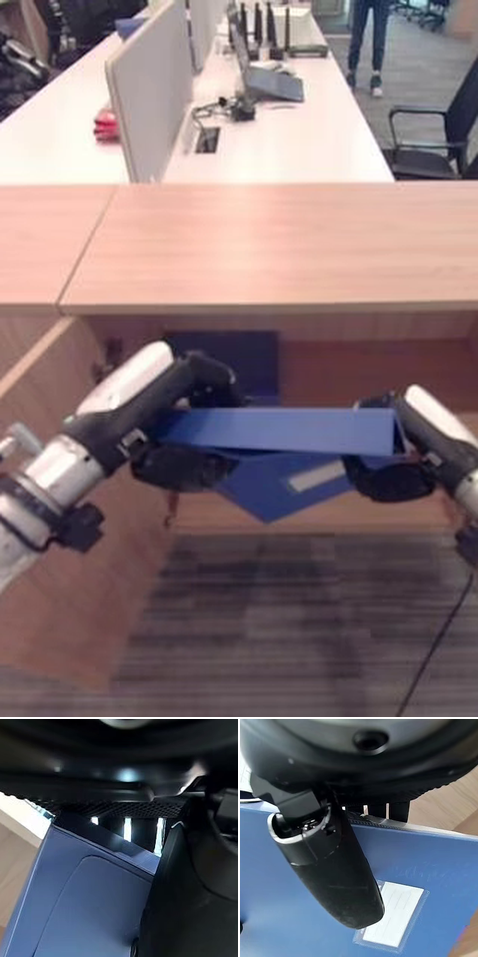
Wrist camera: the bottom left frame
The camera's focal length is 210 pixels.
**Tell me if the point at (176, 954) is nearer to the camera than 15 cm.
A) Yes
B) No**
A) Yes

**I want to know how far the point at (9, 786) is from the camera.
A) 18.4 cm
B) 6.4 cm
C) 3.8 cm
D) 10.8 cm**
B) 6.4 cm

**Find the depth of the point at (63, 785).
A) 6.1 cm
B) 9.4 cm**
A) 6.1 cm

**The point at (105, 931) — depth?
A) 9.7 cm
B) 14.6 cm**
A) 9.7 cm

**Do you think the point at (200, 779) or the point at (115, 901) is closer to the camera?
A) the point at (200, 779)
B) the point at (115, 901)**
A) the point at (200, 779)

